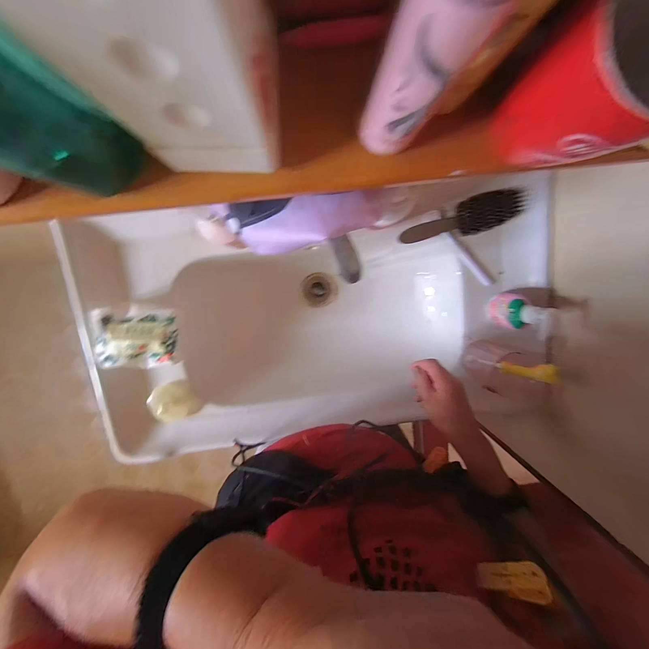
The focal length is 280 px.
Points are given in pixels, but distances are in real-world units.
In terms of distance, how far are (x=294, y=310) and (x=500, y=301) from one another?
1.355 ft

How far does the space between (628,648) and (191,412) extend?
2.404 ft

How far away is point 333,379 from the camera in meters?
0.60

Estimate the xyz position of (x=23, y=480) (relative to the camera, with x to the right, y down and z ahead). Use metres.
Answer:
(-1.523, 0.791, 1.409)

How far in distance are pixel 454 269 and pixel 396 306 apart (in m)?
0.13

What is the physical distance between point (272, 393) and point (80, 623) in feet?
1.42

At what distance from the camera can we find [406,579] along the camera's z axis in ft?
0.79

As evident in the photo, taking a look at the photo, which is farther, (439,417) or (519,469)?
(519,469)

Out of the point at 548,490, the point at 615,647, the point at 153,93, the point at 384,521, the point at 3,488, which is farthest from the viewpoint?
the point at 3,488

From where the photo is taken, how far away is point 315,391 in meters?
0.59

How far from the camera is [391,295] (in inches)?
23.56

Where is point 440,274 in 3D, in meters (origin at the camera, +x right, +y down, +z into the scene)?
(0.227, -0.098, 0.543)

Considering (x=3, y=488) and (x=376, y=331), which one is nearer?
(x=376, y=331)

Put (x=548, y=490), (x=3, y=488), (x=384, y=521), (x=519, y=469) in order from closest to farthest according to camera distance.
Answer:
(x=384, y=521) < (x=548, y=490) < (x=519, y=469) < (x=3, y=488)

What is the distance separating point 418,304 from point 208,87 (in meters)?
0.53

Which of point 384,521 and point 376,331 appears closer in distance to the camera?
point 384,521

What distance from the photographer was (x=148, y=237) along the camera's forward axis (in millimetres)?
481

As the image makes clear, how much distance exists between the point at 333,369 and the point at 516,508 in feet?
1.21

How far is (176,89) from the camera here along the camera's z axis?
0.390 feet

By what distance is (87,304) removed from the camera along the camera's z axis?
18.32 inches

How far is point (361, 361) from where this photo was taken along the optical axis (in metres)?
0.61

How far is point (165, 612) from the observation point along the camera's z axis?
0.425 ft

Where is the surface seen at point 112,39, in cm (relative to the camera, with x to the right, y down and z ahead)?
(-7.1, -9.5, 9.3)
